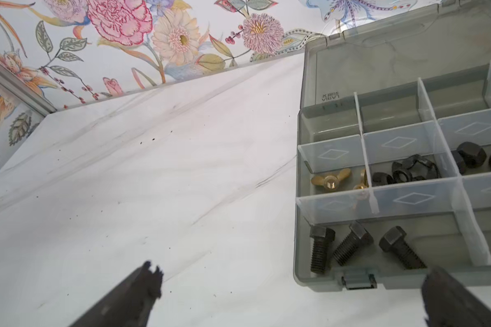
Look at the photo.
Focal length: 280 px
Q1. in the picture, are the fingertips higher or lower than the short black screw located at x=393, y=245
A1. Lower

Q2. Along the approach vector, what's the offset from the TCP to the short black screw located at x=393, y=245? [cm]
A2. 11.3 cm

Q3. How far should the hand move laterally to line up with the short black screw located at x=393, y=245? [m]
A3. Right 0.098 m

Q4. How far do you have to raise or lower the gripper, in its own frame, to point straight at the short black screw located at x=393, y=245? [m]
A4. Down 0.113 m

